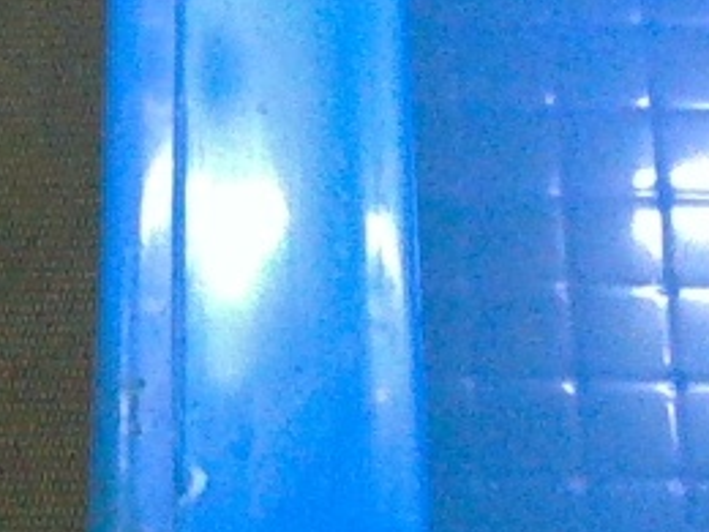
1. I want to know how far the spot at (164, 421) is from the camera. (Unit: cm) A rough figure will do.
7 centimeters.
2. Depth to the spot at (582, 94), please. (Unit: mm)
It's 256 millimeters away.
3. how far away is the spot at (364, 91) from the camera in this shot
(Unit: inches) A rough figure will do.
Its depth is about 3 inches.
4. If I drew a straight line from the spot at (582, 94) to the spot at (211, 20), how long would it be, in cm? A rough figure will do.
Around 19 centimeters, point to point.
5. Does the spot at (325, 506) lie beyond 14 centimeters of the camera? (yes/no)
no
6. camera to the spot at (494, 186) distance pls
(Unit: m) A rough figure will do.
I'd say 0.25 meters.
